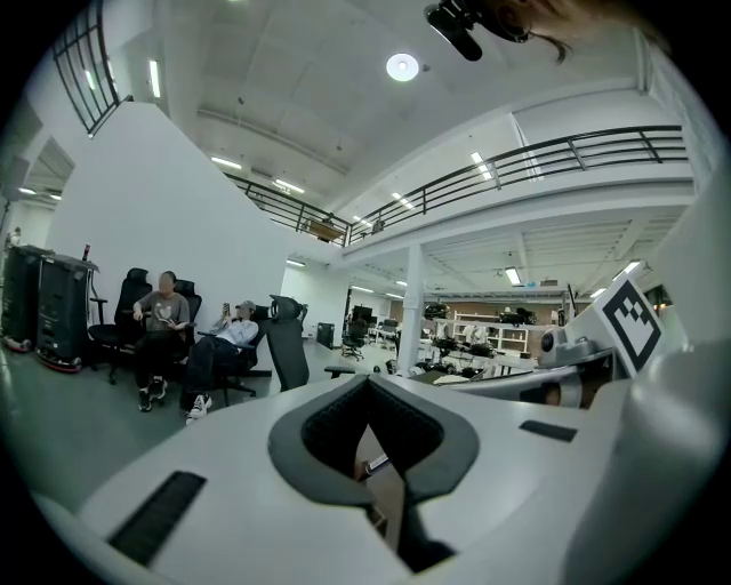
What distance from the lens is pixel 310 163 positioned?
5.236 metres

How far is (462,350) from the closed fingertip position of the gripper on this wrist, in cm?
249.1

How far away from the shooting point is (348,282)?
616.6 cm

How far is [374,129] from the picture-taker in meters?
3.820

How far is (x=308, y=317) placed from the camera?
5.117m

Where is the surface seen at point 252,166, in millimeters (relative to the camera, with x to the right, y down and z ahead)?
(-4349, -4811, 5098)

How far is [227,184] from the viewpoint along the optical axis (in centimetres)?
178.7

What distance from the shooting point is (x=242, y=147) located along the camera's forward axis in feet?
13.785

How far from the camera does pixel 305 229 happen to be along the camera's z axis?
175.09 inches

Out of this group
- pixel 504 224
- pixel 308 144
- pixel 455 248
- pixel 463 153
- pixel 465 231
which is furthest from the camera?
pixel 308 144

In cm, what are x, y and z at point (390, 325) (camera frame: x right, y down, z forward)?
(91.1, 129.6, 636.5)

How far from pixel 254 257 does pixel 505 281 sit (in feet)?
17.826

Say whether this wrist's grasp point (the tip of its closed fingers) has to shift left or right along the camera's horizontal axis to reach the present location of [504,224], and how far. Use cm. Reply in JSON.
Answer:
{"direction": "right", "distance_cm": 173.2}

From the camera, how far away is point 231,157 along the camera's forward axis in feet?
14.655

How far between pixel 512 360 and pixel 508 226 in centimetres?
168.2

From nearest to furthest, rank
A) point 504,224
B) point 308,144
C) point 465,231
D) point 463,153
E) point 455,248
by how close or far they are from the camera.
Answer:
point 504,224 → point 465,231 → point 455,248 → point 463,153 → point 308,144

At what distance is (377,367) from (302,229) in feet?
12.724

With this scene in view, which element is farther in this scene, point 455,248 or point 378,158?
point 378,158

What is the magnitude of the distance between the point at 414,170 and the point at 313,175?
12.297ft

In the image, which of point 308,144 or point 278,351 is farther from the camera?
point 308,144

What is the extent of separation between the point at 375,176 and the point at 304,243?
2.718 m

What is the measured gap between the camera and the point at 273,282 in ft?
7.394

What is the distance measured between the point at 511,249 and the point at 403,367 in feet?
9.682

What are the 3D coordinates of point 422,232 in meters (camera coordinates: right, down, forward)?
(0.941, -0.976, 2.733)

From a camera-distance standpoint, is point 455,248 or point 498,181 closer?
point 498,181

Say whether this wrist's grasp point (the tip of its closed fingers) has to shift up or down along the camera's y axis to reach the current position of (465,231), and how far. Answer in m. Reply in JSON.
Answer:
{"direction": "up", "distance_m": 0.882}

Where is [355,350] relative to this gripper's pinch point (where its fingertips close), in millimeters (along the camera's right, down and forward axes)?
(-319, 1807, 5097)
